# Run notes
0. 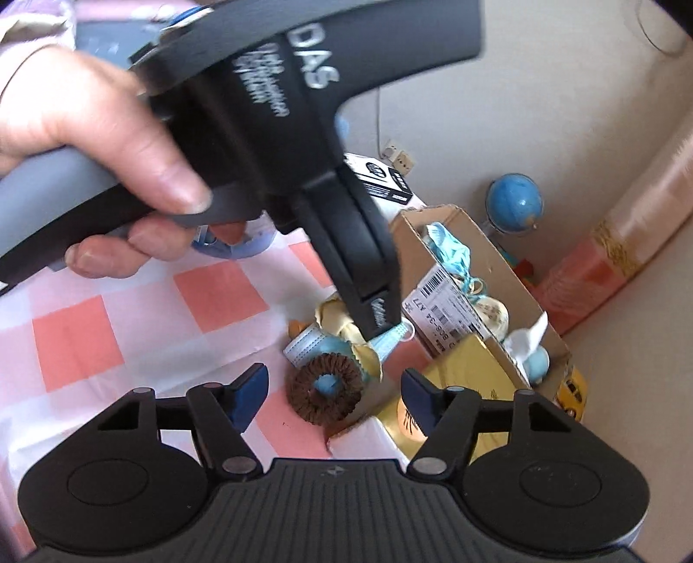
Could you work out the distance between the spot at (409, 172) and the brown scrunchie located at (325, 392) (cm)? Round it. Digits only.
132

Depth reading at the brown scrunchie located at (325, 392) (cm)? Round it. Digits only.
20

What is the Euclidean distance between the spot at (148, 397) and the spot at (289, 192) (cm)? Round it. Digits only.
7

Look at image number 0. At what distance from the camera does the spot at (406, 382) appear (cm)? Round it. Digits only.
12

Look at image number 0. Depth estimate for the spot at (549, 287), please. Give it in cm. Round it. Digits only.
73

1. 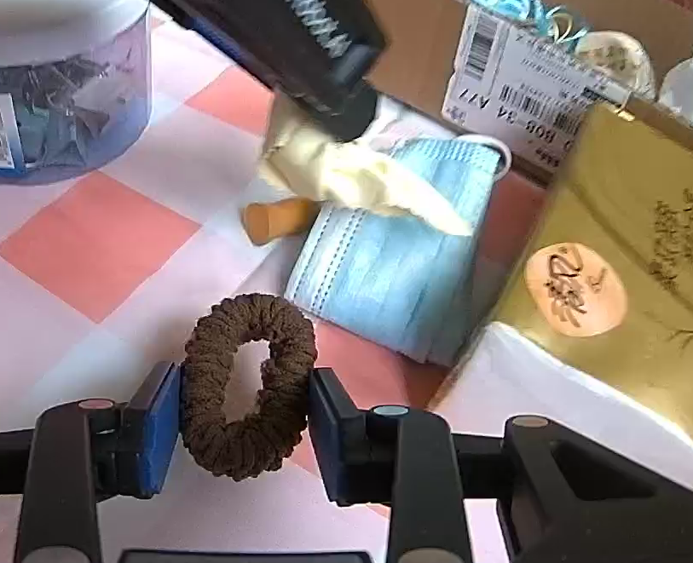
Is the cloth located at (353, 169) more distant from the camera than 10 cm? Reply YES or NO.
YES

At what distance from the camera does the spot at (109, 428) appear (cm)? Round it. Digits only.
9

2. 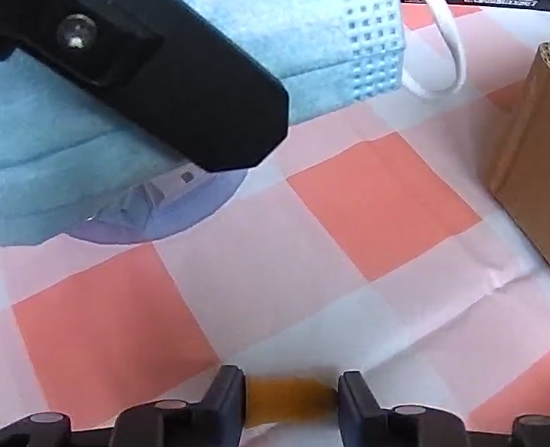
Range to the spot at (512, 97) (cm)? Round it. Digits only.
26

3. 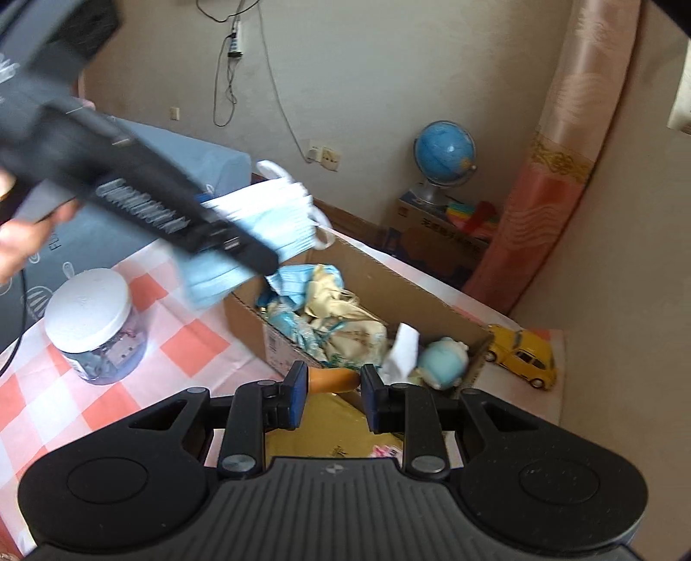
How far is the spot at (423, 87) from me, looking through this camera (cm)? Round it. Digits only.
93

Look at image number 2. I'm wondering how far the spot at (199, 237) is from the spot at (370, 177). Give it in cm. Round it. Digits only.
7

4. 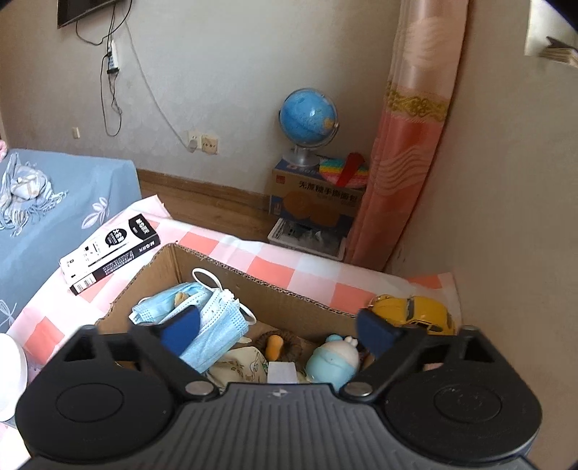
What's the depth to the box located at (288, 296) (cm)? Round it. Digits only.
24

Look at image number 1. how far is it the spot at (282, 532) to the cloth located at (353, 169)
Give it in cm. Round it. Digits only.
11

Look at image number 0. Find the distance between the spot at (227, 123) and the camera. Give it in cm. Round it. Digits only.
6

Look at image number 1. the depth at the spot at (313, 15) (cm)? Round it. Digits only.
9

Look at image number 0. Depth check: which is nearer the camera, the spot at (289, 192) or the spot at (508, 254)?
spot at (289, 192)

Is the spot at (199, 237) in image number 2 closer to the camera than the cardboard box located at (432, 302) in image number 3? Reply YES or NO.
YES

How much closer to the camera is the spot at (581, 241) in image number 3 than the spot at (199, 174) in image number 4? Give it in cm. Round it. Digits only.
85

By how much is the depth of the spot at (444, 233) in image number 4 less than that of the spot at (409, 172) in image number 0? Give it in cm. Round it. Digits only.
87

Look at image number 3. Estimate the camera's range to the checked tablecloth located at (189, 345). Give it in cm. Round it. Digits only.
31

